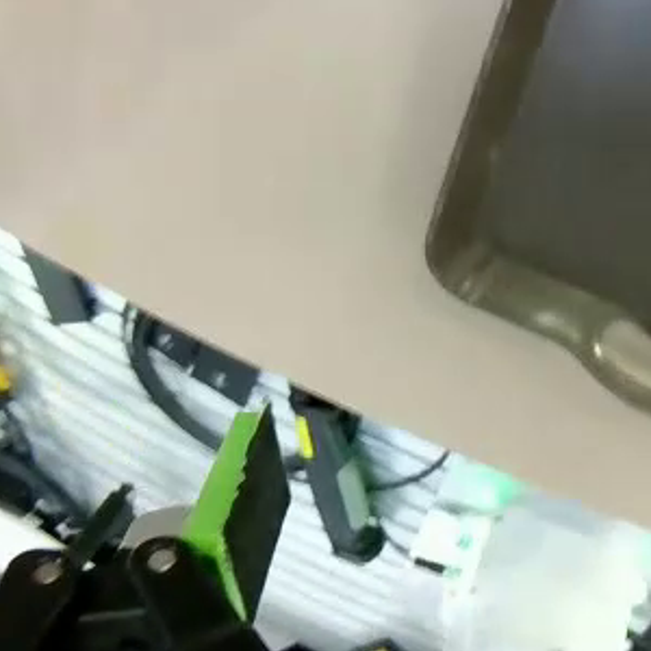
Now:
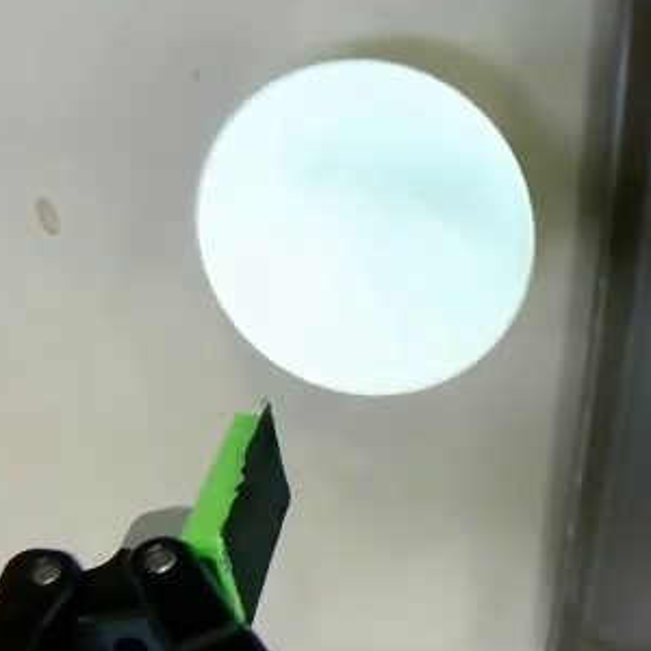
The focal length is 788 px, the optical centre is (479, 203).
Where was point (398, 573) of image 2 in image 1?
[337, 103]
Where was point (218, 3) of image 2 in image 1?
out of view
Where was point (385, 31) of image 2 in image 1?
out of view
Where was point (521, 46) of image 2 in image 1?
out of view
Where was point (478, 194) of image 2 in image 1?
out of view
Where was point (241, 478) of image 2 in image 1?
on the gripper
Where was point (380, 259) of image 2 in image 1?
out of view
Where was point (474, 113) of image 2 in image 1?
out of view
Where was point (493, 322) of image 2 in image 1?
out of view
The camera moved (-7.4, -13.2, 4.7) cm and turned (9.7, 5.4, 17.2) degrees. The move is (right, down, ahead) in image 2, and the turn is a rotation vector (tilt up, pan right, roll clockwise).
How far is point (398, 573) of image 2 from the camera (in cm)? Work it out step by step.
Match in image 1: (337, 103)
Lens distortion: too large to triangulate
Depth ≈ 34.7 cm
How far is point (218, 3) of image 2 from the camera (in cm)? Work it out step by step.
Match in image 1: out of view, so can't triangulate
Depth ≈ 28.4 cm
